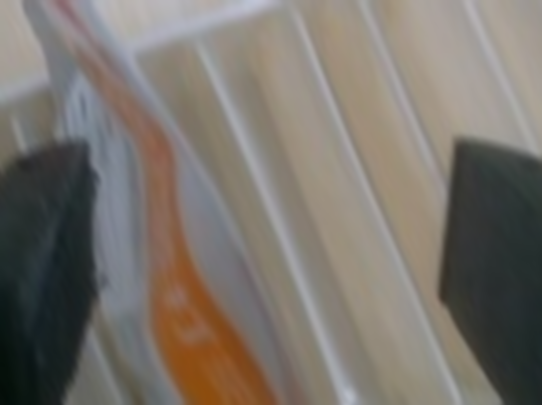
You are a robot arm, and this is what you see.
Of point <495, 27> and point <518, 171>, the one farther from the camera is point <495, 27>.
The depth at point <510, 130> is 0.255 metres.
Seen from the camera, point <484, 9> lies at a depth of 0.272 metres.
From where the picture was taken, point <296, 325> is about 0.294 metres away.
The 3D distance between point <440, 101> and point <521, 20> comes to 0.036 metres.
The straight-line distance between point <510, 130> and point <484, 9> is 0.046 metres.
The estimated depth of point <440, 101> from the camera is 0.266 metres.
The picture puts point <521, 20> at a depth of 0.260 metres.
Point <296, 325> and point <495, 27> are 0.123 metres apart.
